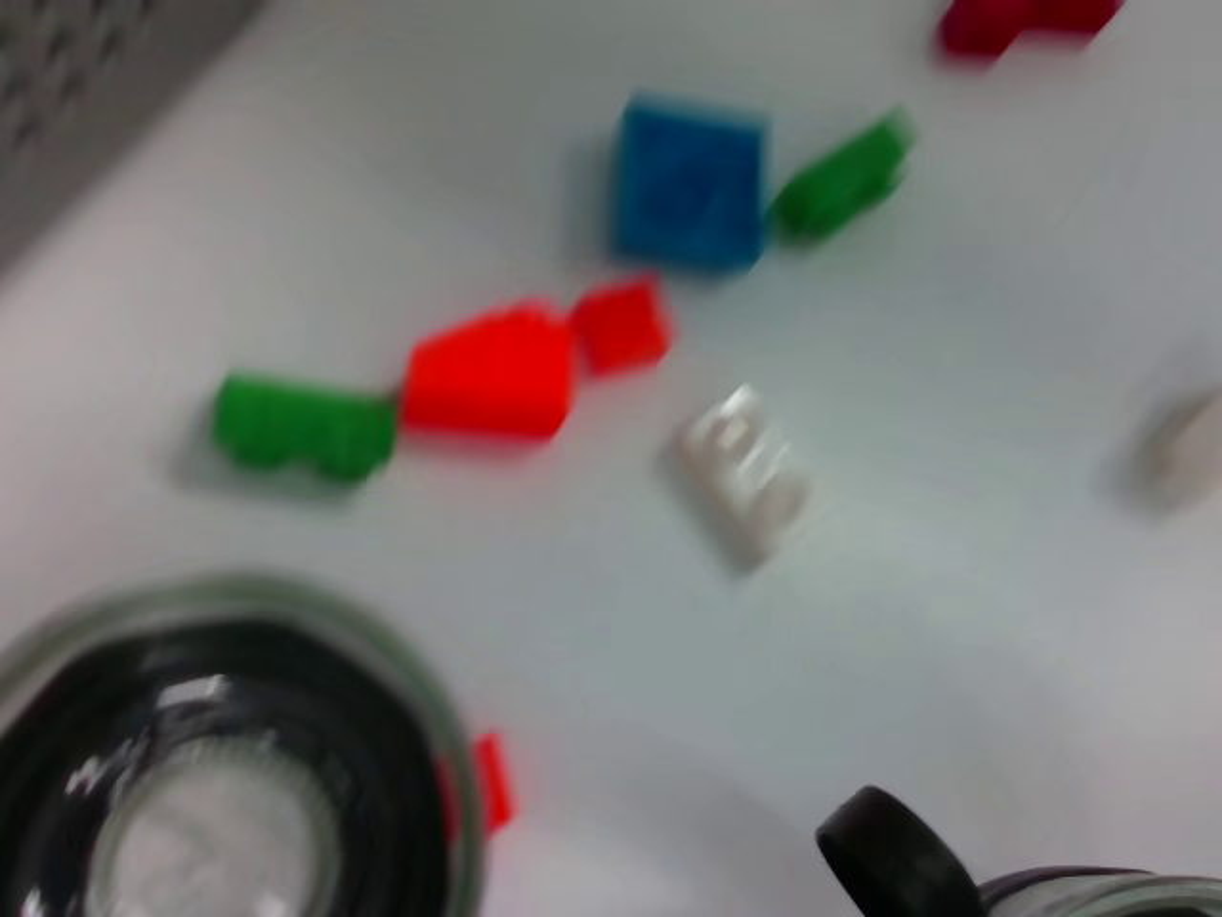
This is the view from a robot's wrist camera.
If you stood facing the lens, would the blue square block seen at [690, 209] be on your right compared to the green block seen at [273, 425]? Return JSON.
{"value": "no"}

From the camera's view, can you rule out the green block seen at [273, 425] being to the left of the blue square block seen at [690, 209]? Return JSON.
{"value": "no"}

